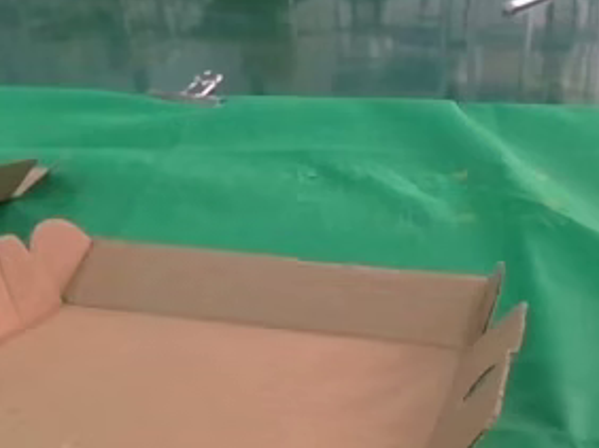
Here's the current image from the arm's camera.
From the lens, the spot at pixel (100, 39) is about 351.9 cm away.
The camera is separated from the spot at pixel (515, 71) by 291.4 cm.
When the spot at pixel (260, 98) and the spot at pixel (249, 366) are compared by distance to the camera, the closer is the spot at pixel (249, 366).
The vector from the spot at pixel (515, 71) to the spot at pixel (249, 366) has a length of 270.5 cm.
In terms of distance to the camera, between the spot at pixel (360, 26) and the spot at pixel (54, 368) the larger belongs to the spot at pixel (360, 26).
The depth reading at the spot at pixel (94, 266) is 48.5 cm.
